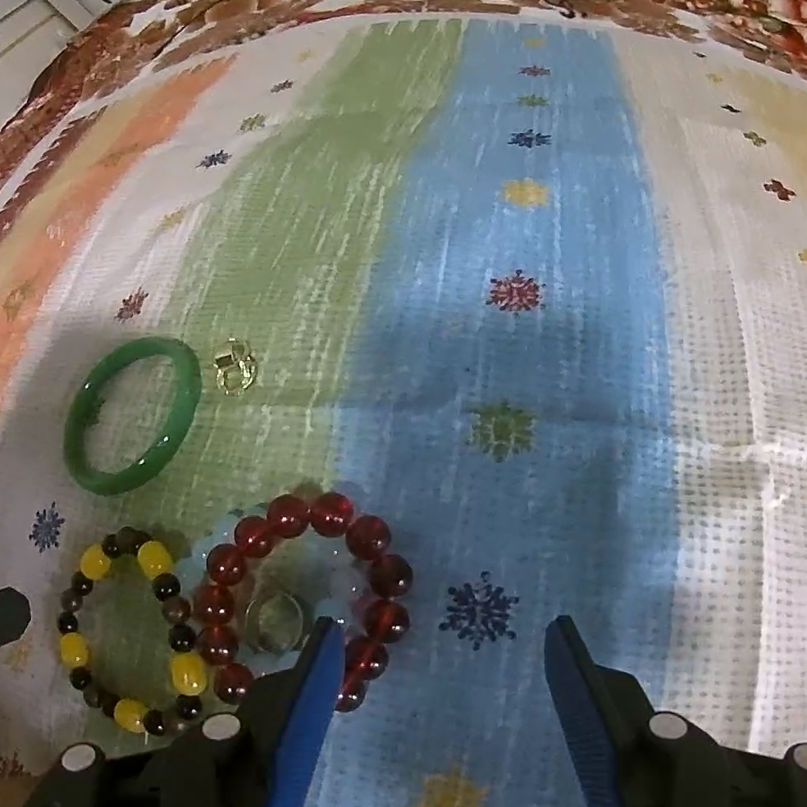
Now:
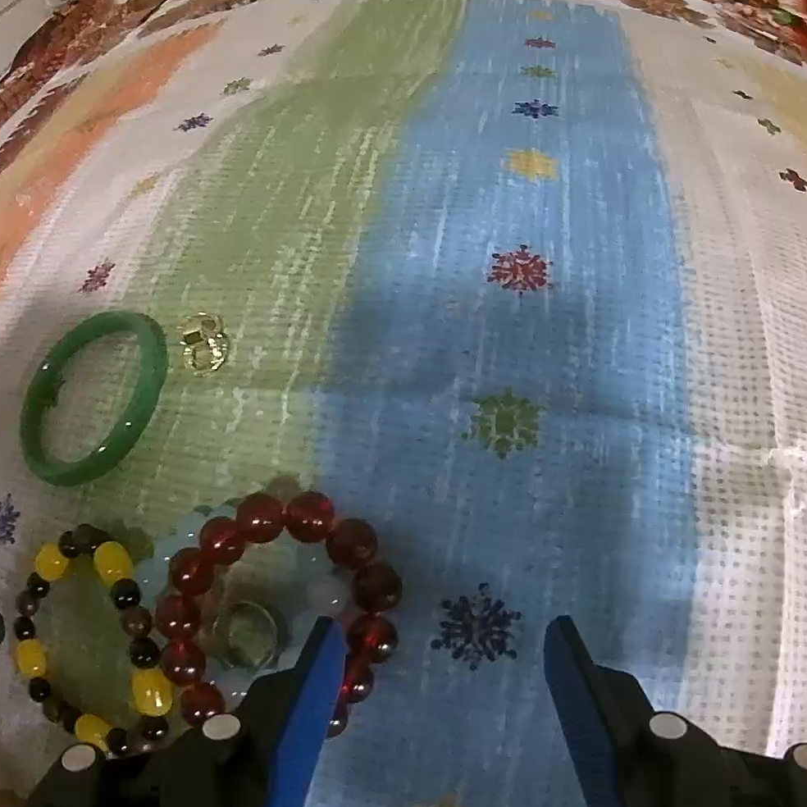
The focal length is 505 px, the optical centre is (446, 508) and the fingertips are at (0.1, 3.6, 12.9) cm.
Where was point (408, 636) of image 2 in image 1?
[418, 619]
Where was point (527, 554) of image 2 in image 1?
[522, 546]
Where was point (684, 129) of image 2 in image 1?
[670, 148]
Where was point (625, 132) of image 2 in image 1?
[613, 156]
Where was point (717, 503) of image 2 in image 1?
[697, 496]
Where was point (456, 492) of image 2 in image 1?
[459, 492]
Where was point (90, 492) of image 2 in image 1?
[131, 500]
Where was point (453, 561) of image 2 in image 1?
[457, 553]
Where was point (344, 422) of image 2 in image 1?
[359, 434]
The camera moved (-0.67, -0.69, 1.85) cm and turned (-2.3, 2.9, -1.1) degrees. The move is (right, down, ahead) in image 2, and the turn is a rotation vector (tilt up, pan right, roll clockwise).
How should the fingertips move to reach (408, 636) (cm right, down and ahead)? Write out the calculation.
Same point in image 1: (418, 619)
Lens distortion: small
Without the rotation = (418, 619) rotated by (2.3, -2.9, 1.1) degrees = (391, 598)
Disparity in y = 598 − 636 = -38 px
Pixels from centre = 598 − 508 = 90 px
Depth = (focal length × move down − pixels from centre × move ahead) ÷ disparity = (505 × (-0.69) − 90 × 1.85) ÷ (-38) = (-348.45 − 166.5) ÷ (-38) = -514.95 ÷ (-38) = 13.6 cm
Right of the camera = (x − centre x) × depth ÷ focal length = (408 − 446) × 13.6 ÷ 505 = -1.0 cm
Down from the camera = (y − centre y) × depth ÷ focal length = (636 − 508) × 13.6 ÷ 505 = 3.4 cm
From the fingertips = (right, down, depth) − fingertips = (-1.0, 3.4, 13.6) − (0.1, 3.6, 12.9) = (-1.1, -0.2, 0.7) cm
Between the fingers? maybe
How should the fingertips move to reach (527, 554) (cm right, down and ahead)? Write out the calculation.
Same point in image 1: (522, 546)
Lens distortion: small
Without the rotation = (522, 546) rotated by (2.3, -2.9, 1.1) degrees = (495, 527)
Disparity in x = 495 − 527 = -32 px
Pixels from centre = 495 − 446 = 49 px
Depth = (focal length × move right − pixels from centre × move ahead) ÷ disparity = (505 × (-0.67) − 49 × 1.85) ÷ (-32) = (-338.35 − 90.65) ÷ (-32) = -429 ÷ (-32) = 13.4 cm
Right of the camera = (x − centre x) × depth ÷ focal length = (527 − 446) × 13.4 ÷ 505 = 2.1 cm
Down from the camera = (y − centre y) × depth ÷ focal length = (554 − 508) × 13.4 ÷ 505 = 1.2 cm
From the fingertips = (right, down, depth) − fingertips = (2.1, 1.2, 13.4) − (0.1, 3.6, 12.9) = (2.0, -2.4, 0.5) cm
Between the fingers? no
